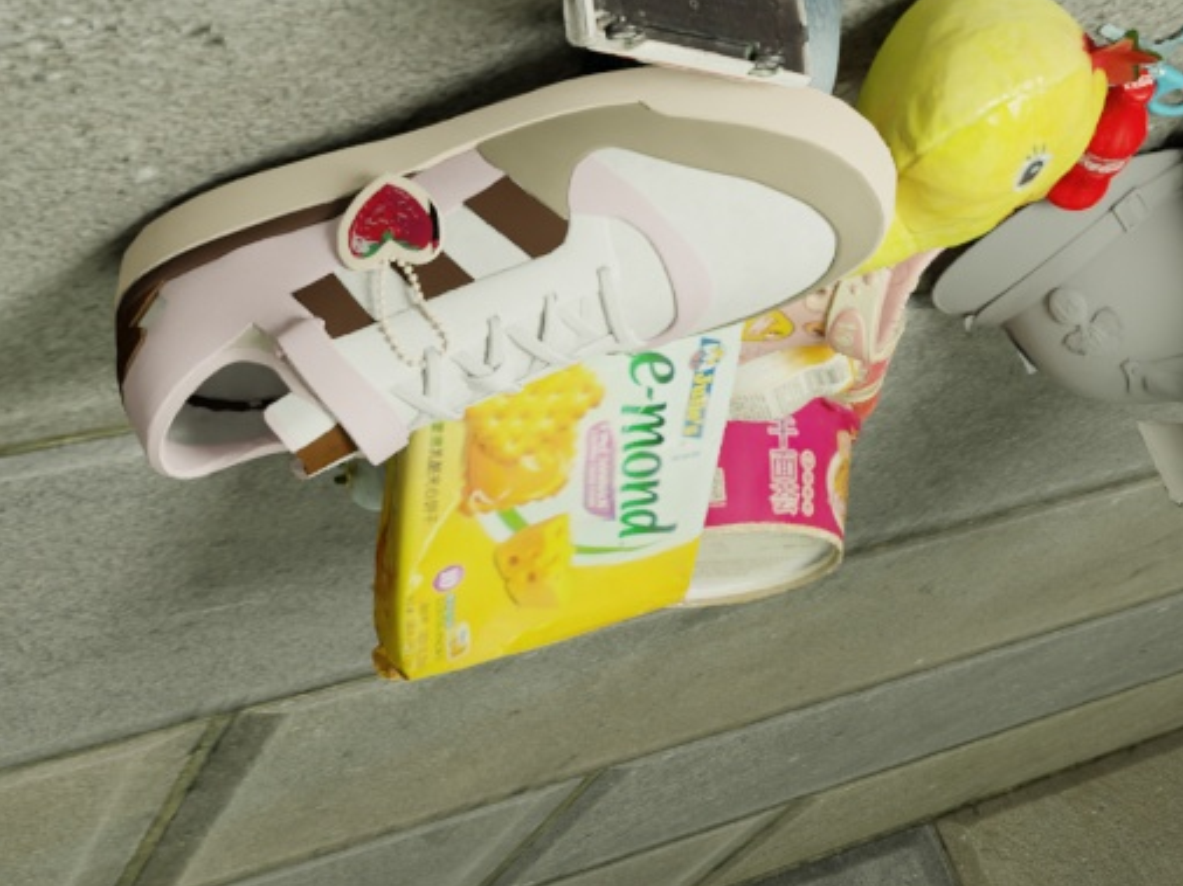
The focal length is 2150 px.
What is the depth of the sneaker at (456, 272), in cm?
76.5
